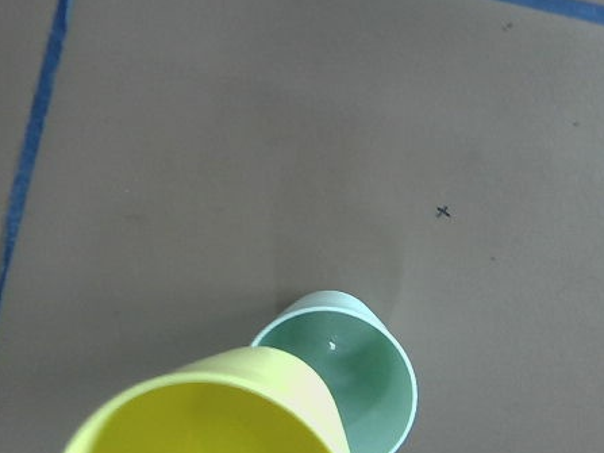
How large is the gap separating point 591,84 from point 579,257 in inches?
3.71

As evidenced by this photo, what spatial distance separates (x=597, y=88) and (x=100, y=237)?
0.288m

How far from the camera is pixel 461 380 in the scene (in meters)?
0.356

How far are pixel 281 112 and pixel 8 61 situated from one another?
0.160 meters

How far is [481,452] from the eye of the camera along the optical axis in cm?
35.9

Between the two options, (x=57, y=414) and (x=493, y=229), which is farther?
(x=57, y=414)

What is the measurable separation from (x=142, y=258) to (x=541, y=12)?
0.259m

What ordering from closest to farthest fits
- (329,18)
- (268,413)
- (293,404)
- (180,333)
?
(293,404), (268,413), (329,18), (180,333)

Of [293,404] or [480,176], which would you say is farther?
[480,176]

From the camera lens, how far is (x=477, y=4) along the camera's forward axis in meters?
0.334

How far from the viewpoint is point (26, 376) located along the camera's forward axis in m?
0.369

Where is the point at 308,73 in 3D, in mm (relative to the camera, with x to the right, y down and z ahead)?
(4, -85, 342)

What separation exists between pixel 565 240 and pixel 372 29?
15.7 centimetres

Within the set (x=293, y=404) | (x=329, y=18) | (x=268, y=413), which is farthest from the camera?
(x=329, y=18)

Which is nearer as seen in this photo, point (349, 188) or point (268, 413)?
point (268, 413)

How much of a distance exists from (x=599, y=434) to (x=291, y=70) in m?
0.264

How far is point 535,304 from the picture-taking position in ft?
1.145

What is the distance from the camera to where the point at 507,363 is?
353 millimetres

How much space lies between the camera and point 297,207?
350 mm

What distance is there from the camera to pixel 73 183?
35.6 centimetres

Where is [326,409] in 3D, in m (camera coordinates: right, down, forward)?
(0.008, 0.059, 0.206)

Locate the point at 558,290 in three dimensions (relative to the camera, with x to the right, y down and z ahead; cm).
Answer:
(14.1, 3.5, 34.7)

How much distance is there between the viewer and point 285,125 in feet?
1.136
